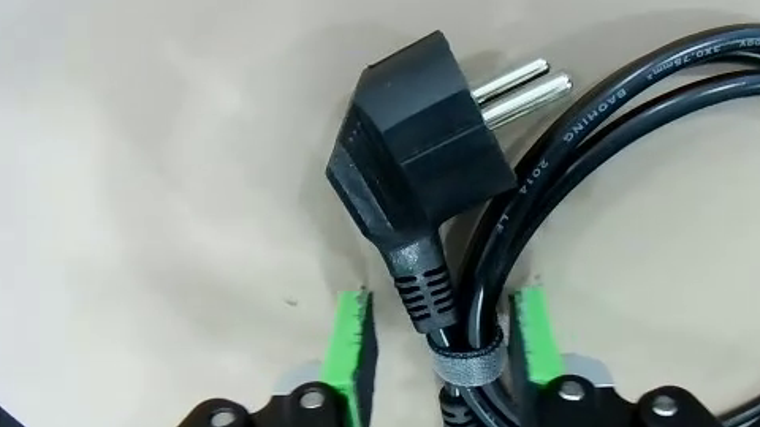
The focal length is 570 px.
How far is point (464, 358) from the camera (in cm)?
14.7
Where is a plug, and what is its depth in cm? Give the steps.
Location: (418, 158)
Endpoints: (340, 127), (487, 199)
Apparent size = √((487 − 340)² + (199 − 127)²) = 164 px
Actual size ≈ 3.4 cm
Distance from the camera = focal length × actual size / apparent size = 570 × 3.4 / 164 = 11.8 cm
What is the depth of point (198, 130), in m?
0.137
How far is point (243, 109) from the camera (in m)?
0.136
